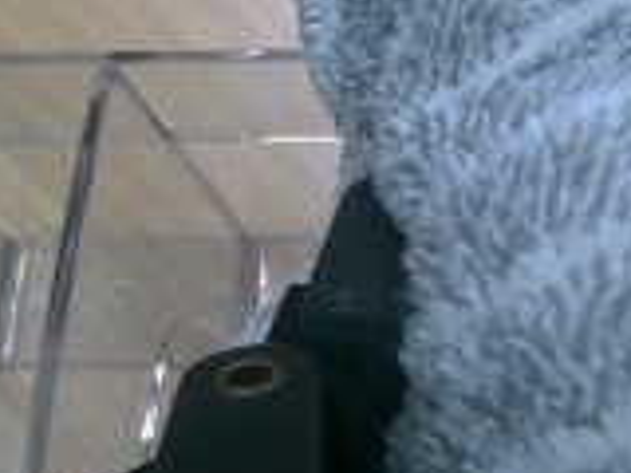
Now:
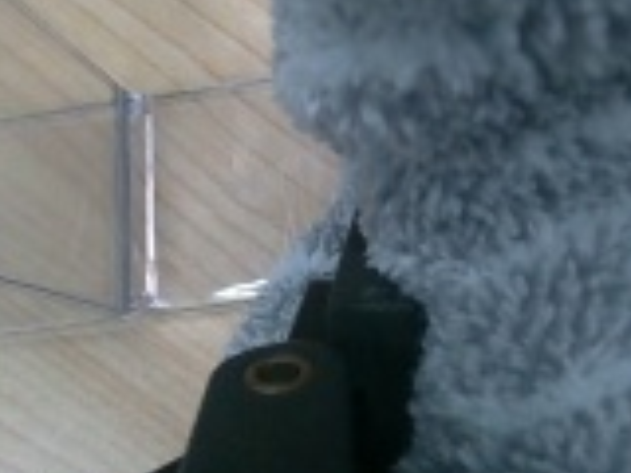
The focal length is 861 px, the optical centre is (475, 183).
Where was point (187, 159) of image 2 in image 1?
out of view
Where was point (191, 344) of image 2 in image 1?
out of view
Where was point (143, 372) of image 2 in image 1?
out of view
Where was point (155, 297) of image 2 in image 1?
out of view
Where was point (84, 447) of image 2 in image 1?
out of view
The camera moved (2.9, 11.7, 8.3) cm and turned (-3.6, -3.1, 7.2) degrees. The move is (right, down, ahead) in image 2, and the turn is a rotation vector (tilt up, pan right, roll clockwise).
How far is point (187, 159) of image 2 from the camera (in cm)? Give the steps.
In image 1: out of view, so can't triangulate
Depth ≈ 17.6 cm
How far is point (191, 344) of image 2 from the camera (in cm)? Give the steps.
In image 1: out of view, so can't triangulate
Depth ≈ 16.5 cm
